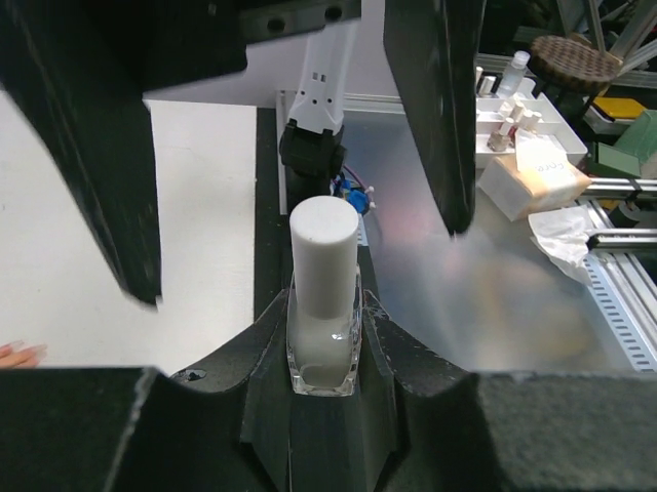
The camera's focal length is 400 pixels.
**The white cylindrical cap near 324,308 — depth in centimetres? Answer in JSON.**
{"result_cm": 10.9}

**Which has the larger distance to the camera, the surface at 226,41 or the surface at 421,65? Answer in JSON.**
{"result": "surface at 226,41"}

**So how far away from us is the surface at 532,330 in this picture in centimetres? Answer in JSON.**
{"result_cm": 55.7}

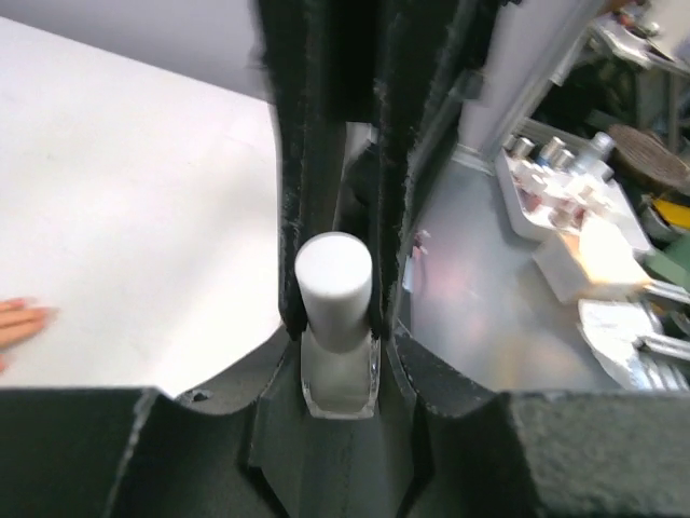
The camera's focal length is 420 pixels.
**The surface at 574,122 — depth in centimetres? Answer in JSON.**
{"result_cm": 266.1}

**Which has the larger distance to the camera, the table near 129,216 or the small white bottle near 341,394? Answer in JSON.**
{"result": "table"}

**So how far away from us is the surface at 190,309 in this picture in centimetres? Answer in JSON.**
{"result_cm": 48.6}

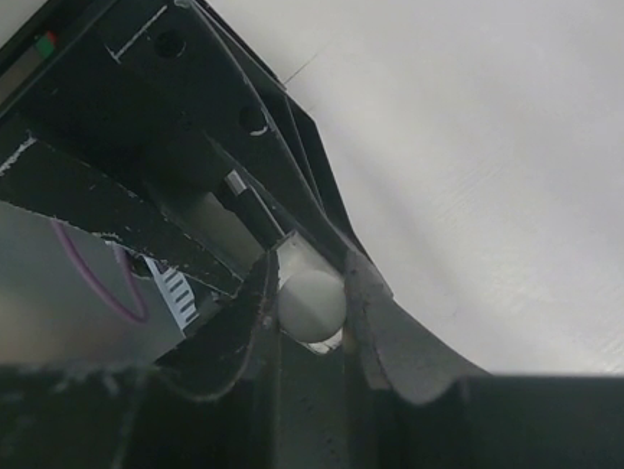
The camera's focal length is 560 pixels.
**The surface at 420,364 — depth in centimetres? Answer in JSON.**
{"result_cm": 8.3}

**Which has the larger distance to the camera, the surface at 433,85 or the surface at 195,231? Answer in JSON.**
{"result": "surface at 433,85"}

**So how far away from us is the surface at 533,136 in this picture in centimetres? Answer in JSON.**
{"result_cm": 43.5}

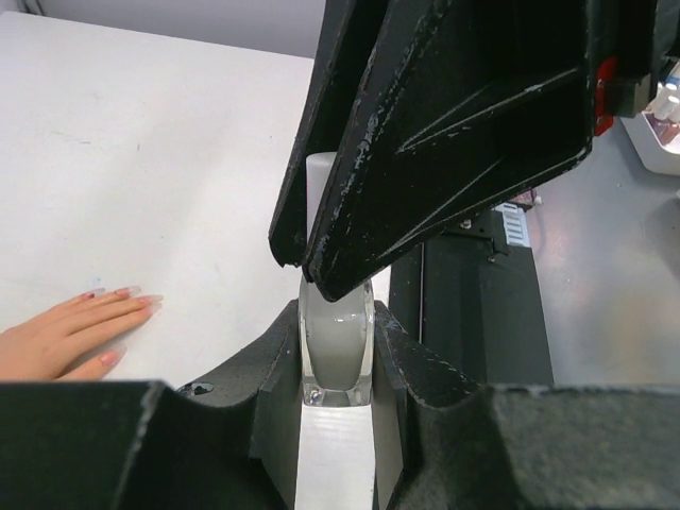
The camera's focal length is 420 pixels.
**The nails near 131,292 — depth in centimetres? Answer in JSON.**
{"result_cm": 41.9}

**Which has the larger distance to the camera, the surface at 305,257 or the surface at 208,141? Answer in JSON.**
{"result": "surface at 208,141"}

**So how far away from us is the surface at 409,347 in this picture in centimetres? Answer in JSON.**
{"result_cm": 10.2}

